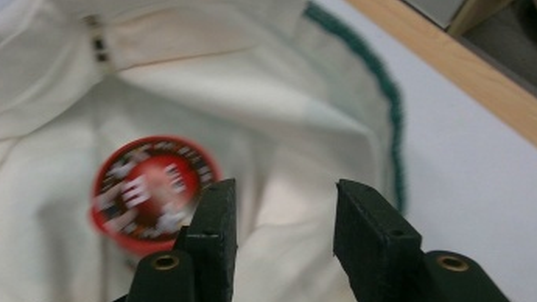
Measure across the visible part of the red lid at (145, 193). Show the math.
Actual span ≈ 6.1 cm
Edges: (115, 238), (183, 139)
Span in the image = √((183 - 115)² + (238 - 139)²) = 120 px
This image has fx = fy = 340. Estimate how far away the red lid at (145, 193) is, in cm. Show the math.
Distance from the camera = focal length × actual span / span in the image = 340 × 6.1 / 120 = 17.3 cm
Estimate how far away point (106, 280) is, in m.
0.20
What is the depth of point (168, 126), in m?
0.27
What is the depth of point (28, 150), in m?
0.22
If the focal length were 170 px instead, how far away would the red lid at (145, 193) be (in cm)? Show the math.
Distance from the camera = focal length × actual span / span in the image = 170 × 6.1 / 120 = 8.6 cm
